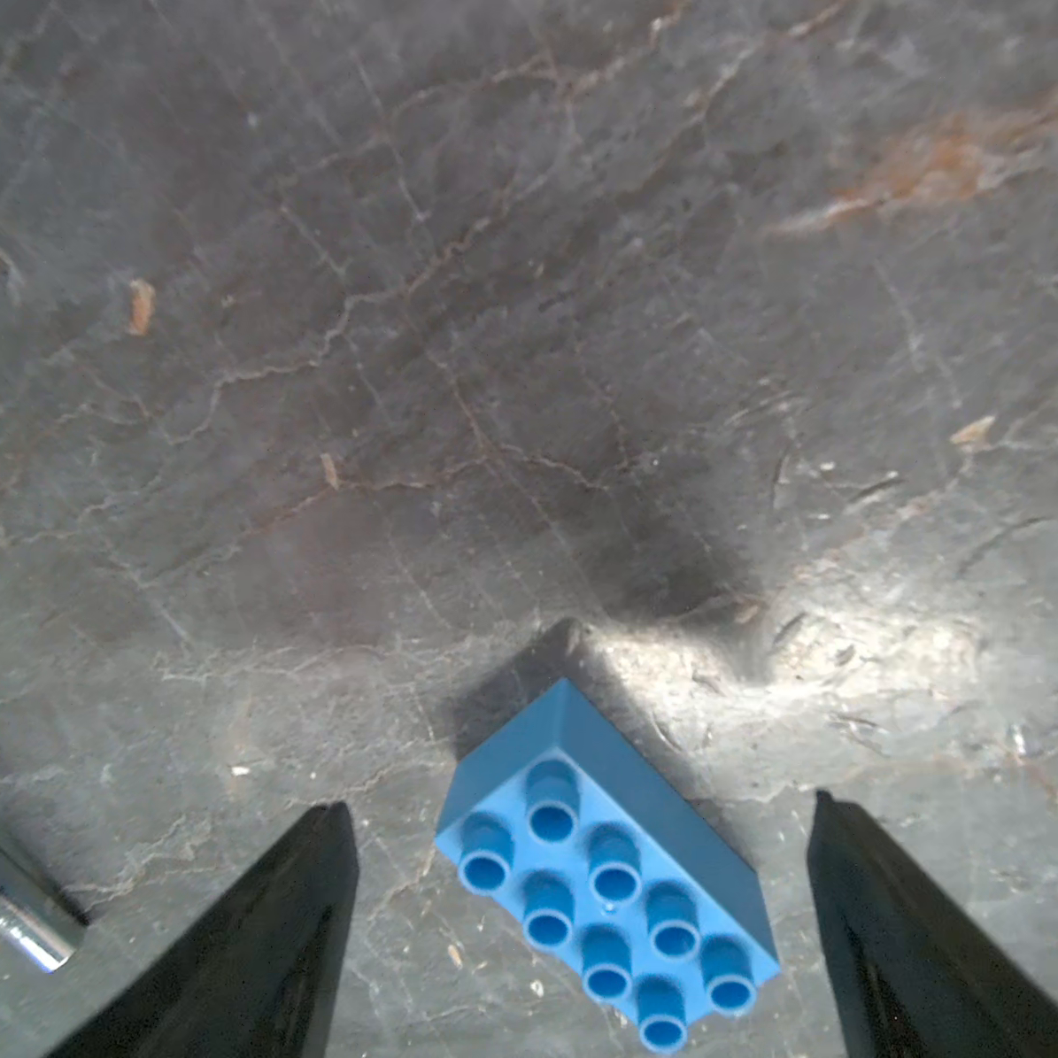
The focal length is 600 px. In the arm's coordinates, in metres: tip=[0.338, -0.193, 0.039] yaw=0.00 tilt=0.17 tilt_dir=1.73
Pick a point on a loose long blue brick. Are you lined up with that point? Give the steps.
Loose long blue brick: at (607, 896)
Where the gripper would land: (573, 825)
Error right in the image ≈ 0.006 m
Error up in the image ≈ -0.014 m
Image right, in the arm's axes = (cos(yaw), sin(yaw)) = (cos(0.00), sin(0.00)) = (1.000, 0.000)
Image up, in the arm's axes = (-sin(yaw), cos(yaw)) = (0.000, 1.000)
Move = error right × image right + error up × image up = 0.006 × (1.000, 0.000) + (-0.014) × (0.000, 1.000) = (0.006, -0.014) m
New position = tip + move = (0.338, -0.193) + (0.006, -0.014) = (0.344, -0.207) m
Distance to move = √(0.006² + (-0.014)²) = 0.015 m
Lined up (within 0.02 m)? 0.015 < 0.02, so yes
